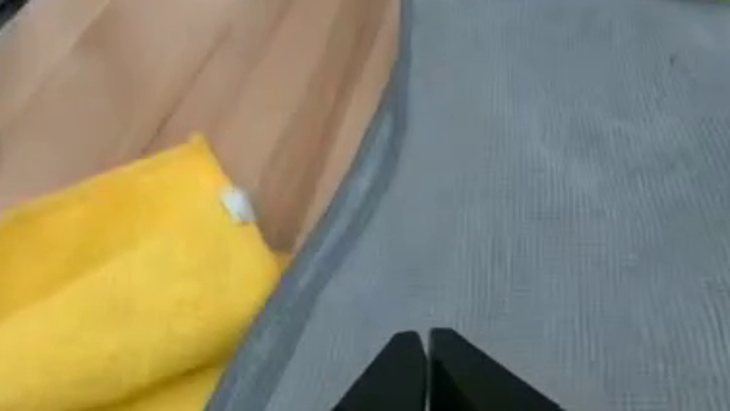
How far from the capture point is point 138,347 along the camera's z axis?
16.1cm

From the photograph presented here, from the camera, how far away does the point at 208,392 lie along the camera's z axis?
158 millimetres

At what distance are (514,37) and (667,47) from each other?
0.209 ft

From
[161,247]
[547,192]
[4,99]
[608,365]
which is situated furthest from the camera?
[4,99]

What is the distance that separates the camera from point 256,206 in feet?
0.754

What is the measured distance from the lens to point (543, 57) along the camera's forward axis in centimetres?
27.1

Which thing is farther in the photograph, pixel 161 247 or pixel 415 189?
pixel 415 189

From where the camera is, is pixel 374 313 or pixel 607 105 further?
pixel 607 105

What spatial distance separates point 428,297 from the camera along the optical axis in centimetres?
18.7

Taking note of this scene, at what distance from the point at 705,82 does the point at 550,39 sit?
0.213 feet

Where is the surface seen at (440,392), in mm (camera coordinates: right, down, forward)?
(11, 26, 87)

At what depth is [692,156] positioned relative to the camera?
22.3 cm

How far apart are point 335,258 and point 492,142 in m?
0.079

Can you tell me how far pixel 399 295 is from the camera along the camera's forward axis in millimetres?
187

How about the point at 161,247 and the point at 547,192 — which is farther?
the point at 547,192

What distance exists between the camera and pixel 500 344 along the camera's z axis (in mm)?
175

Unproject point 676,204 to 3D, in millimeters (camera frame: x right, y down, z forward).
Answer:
(103, 0, 209)

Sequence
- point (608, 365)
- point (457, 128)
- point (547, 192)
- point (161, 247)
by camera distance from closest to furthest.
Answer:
point (608, 365) < point (161, 247) < point (547, 192) < point (457, 128)

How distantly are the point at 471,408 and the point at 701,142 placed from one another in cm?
19.3

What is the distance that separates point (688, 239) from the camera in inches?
7.78

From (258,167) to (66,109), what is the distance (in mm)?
95

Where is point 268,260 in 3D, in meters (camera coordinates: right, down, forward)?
(-0.029, 0.017, 0.188)

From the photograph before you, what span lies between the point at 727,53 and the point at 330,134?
16.8 centimetres
